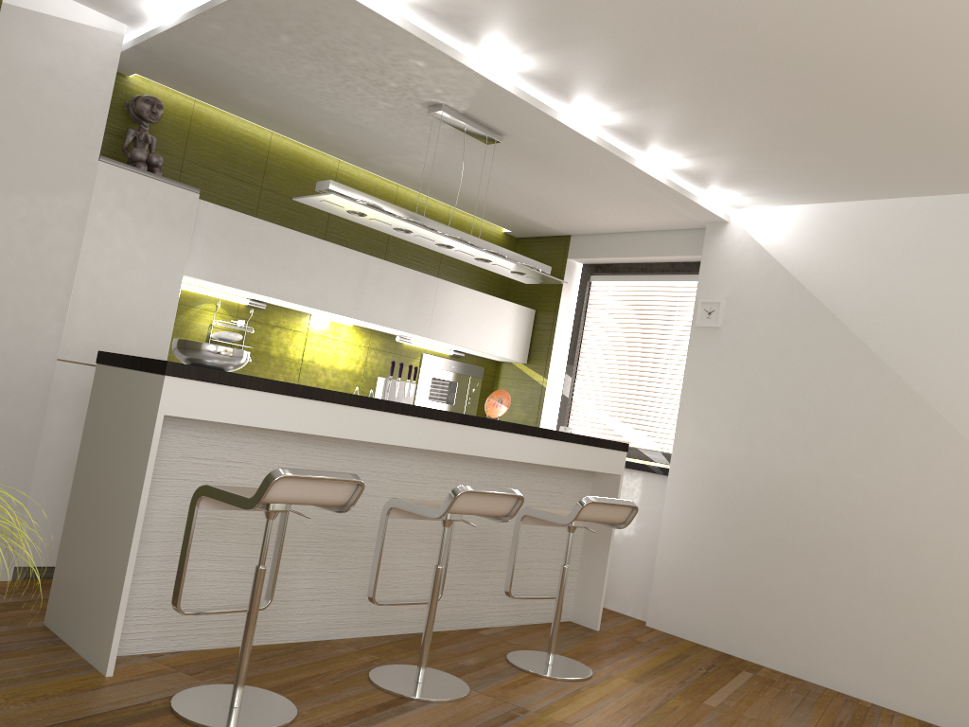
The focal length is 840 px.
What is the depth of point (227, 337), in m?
5.042
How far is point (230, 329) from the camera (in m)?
5.075
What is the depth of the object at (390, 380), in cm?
589.1
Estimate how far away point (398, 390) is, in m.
5.936
